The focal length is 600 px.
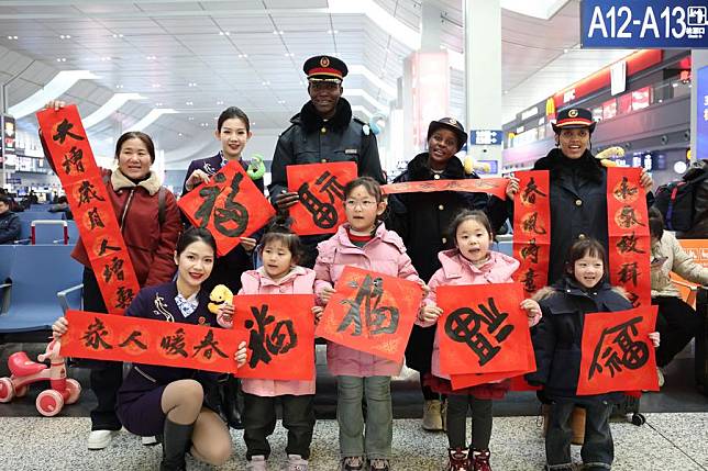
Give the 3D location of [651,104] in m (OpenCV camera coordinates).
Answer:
(6.35, -2.79, 12.84)

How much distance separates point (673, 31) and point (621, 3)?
521 mm

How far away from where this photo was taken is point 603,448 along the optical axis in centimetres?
264

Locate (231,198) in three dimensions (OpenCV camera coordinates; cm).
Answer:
(-63, -19, 308)

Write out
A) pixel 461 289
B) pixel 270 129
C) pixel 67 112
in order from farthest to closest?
pixel 270 129 → pixel 67 112 → pixel 461 289

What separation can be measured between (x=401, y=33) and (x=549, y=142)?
7.63 meters

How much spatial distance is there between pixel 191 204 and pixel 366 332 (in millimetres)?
1162

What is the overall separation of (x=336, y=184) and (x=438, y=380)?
3.52ft

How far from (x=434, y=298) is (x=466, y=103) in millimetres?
6742

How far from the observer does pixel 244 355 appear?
8.35 feet

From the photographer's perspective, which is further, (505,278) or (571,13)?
(571,13)

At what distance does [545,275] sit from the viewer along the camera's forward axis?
3.10 meters

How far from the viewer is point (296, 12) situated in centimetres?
1259

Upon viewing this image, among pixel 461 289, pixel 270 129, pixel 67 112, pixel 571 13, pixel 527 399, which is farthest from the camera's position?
pixel 270 129

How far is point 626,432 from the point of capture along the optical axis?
324 centimetres

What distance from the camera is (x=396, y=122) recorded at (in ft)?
68.6

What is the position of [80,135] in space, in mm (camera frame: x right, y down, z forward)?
(-1416, -519, 3119)

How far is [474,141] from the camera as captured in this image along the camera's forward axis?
878 cm

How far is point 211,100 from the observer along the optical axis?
2553cm

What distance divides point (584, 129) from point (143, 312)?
2284mm

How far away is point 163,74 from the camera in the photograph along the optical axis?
19.6 metres

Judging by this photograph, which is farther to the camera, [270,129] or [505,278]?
[270,129]

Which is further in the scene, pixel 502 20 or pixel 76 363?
pixel 502 20
